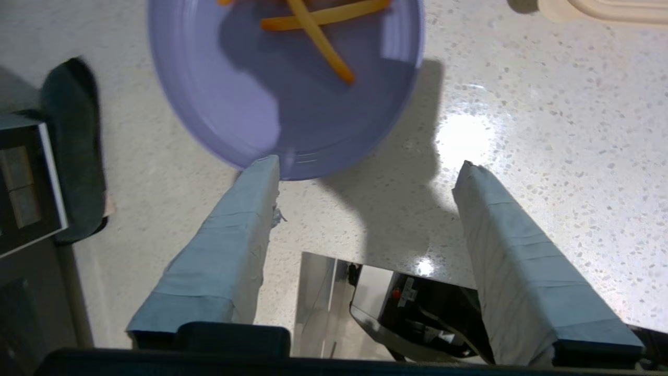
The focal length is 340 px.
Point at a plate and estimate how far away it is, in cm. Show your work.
Position in the image: (250, 104)
Endpoints: (163, 90), (412, 90)
Size in the image = 412 - 163 = 249 px
Physical size ≈ 18.5 cm
Distance from the camera = focal length × physical size / size in the image = 340 × 18.5 / 249 = 25.3 cm
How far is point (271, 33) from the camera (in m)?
0.24
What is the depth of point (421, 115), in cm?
25.1
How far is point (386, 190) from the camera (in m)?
0.27
